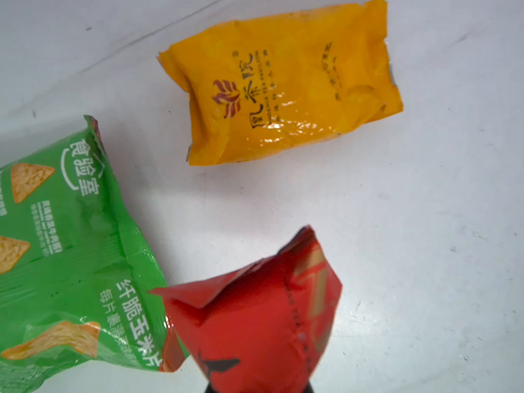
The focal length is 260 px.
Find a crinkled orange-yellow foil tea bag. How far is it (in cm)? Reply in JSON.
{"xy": [287, 79], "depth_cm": 10.4}
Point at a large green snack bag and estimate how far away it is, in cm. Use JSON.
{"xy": [17, 271], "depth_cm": 10.9}
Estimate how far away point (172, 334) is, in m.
0.137
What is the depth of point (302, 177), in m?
0.145
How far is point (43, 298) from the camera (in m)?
0.109
